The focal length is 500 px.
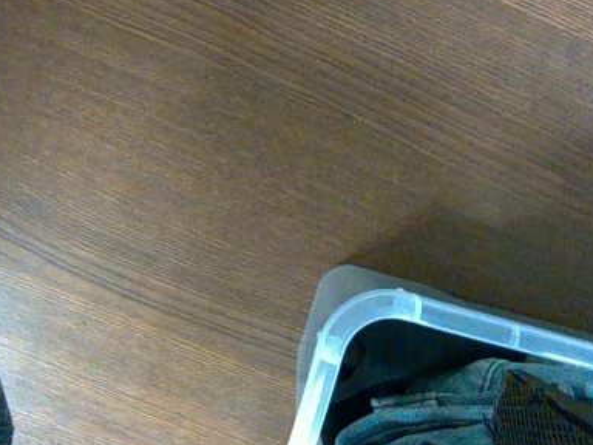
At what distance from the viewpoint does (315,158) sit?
327 mm

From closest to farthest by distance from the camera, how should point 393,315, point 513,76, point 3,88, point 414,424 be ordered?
point 393,315, point 414,424, point 3,88, point 513,76

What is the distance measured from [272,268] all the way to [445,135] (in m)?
0.142

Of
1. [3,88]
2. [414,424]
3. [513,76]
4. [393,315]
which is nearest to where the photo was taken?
[393,315]

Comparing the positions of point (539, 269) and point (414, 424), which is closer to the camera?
point (414, 424)

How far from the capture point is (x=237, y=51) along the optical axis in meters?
0.313

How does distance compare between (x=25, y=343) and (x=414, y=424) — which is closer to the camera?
(x=414, y=424)

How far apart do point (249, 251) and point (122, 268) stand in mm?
86

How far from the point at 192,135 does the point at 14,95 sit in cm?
11.6

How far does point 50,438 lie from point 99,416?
40 mm

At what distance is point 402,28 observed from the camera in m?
0.319

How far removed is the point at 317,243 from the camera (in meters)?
0.336

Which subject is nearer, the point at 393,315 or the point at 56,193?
the point at 393,315

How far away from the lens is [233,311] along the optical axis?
338 mm

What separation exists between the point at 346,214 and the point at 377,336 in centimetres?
11.9

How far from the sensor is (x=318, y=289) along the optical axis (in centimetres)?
34.0

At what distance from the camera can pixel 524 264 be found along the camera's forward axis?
348mm

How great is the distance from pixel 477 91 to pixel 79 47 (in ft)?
0.835

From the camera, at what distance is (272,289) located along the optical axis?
33.8cm

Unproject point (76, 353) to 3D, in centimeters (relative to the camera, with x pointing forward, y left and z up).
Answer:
(33.5, 15.2, -9.0)

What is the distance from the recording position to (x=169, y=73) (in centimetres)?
31.2

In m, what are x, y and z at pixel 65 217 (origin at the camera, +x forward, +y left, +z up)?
(0.320, 0.153, 0.004)

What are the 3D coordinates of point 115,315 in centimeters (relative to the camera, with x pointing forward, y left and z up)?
(33.3, 12.4, -6.4)
